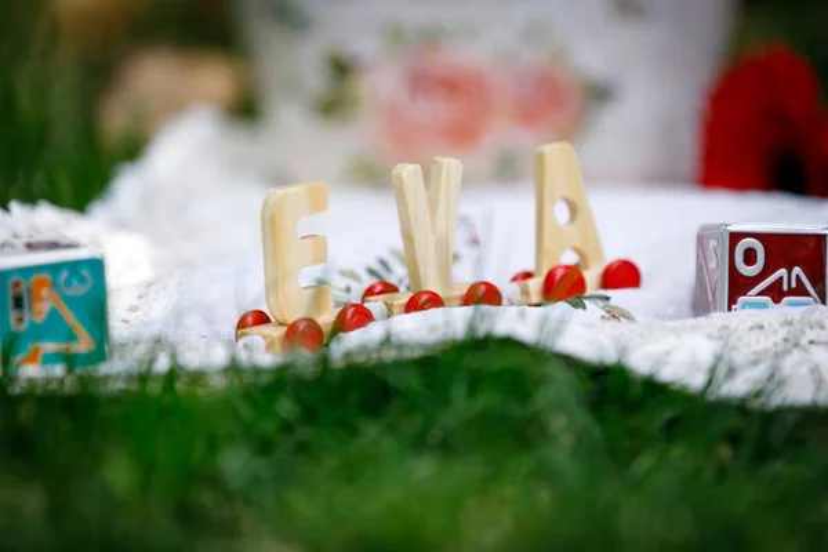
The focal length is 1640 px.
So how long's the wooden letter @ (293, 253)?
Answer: 6.1 centimeters
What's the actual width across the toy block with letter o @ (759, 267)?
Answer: 3.9 centimeters
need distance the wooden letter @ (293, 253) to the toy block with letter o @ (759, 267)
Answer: 21.8 centimeters
